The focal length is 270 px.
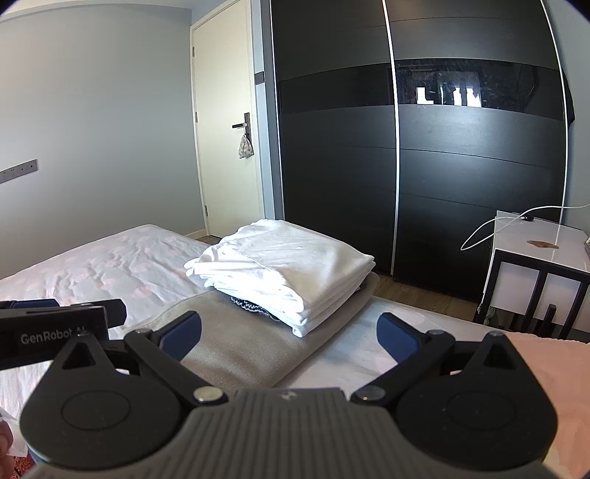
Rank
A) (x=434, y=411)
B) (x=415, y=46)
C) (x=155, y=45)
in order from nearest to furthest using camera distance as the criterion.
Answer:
(x=434, y=411)
(x=415, y=46)
(x=155, y=45)

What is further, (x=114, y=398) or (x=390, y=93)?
(x=390, y=93)

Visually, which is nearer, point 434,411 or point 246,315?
point 434,411

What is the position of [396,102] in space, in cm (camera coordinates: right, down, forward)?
(55.3, -74.6, 121.4)

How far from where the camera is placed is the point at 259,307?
1.655 ft

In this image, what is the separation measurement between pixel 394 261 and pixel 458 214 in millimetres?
486

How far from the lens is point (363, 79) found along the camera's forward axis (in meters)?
1.282

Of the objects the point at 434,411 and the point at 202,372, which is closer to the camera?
the point at 434,411

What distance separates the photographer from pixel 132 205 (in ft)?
6.567

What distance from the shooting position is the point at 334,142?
1.544 m

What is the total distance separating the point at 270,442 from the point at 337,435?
0.51 inches

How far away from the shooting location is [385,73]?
1.188m

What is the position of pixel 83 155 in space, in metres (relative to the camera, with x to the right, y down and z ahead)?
(-1.576, -0.693, 1.573)

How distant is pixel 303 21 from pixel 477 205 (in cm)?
152.7

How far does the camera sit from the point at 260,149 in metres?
1.855

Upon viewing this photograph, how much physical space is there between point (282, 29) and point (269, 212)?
4.467ft

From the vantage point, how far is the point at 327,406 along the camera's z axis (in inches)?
2.05

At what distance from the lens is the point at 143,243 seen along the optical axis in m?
1.089

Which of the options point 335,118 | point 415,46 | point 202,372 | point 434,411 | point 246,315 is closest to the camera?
point 434,411

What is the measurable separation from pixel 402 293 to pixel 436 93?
1.101 metres

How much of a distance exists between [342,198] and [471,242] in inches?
31.71

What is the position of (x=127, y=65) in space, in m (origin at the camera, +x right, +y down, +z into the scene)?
(-1.347, -1.506, 1.613)

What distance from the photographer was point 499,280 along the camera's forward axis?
0.515 meters
